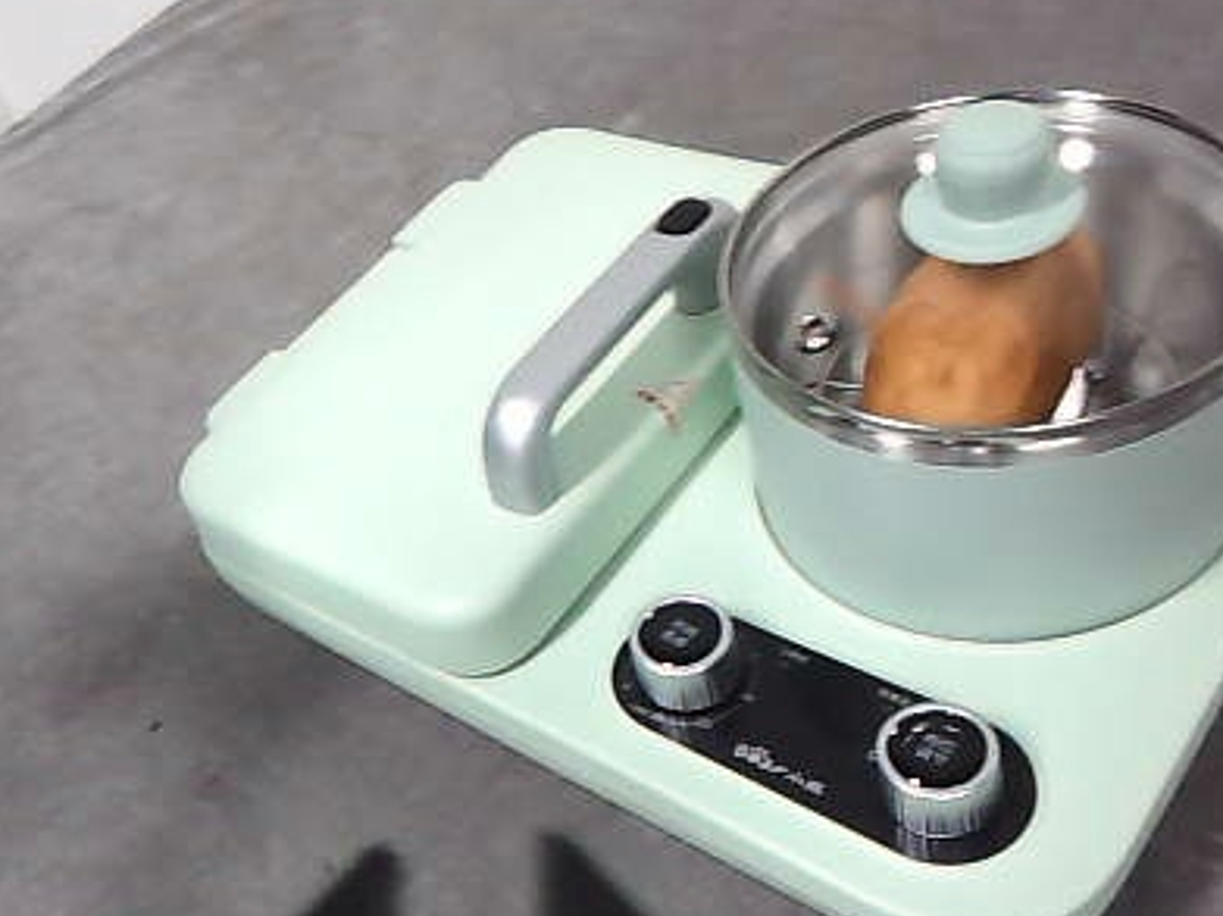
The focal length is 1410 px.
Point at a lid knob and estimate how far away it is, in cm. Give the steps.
Pixel: (996, 198)
Opposite edges: (946, 123), (1020, 257)
Apparent span = sqrt((1020 - 946)^2 + (257 - 123)^2) = 153 px
Actual span ≈ 4.3 cm
Depth = focal length * actual span / apparent span = 1410 * 4.3 / 153 = 39.6 cm
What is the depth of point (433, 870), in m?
0.494
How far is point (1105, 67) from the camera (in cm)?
69.0
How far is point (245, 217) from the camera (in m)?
0.810
